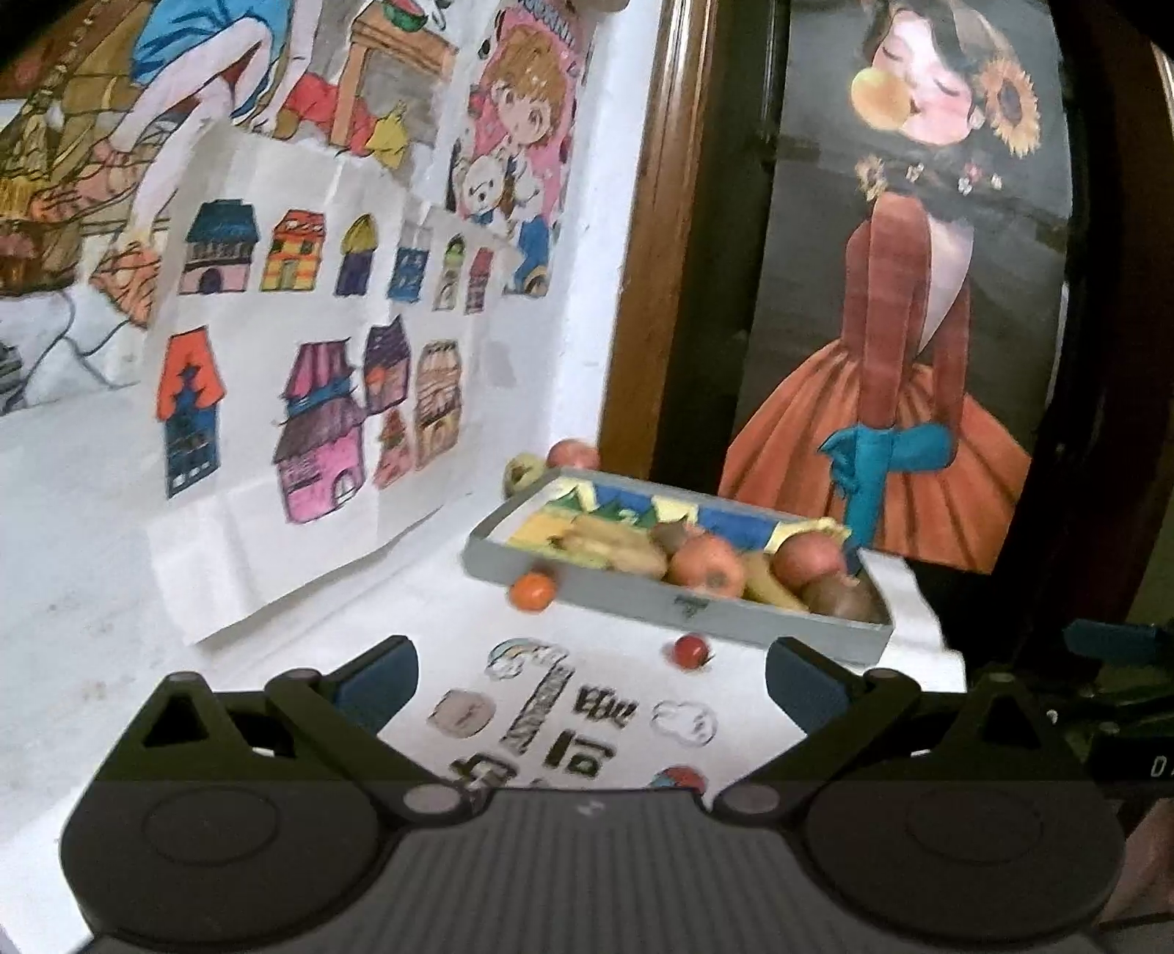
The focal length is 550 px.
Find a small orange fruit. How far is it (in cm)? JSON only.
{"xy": [533, 591], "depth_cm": 39.2}
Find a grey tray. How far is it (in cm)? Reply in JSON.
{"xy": [646, 599], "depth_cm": 39.8}
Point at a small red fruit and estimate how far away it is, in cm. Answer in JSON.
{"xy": [690, 650], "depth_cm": 35.3}
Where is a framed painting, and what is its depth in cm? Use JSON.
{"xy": [902, 293], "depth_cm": 74.4}
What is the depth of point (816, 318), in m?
0.80
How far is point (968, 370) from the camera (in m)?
0.75
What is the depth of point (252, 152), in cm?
18.2
